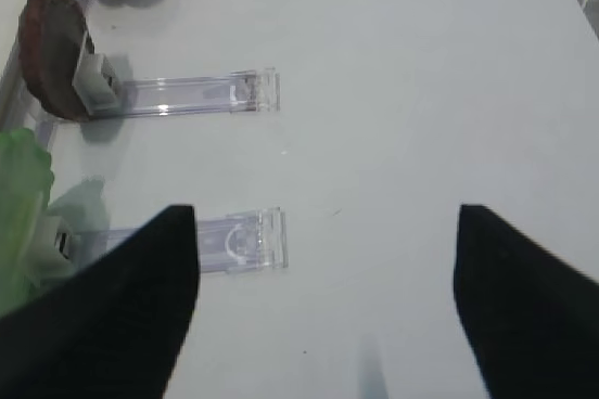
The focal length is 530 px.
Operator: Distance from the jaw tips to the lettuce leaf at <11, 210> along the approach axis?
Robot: About 0.118 m.
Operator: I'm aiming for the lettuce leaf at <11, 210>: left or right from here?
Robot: I'm going with left.
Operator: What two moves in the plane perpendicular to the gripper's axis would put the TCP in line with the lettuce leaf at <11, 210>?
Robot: Shift 0.149 m left and 0.061 m down.
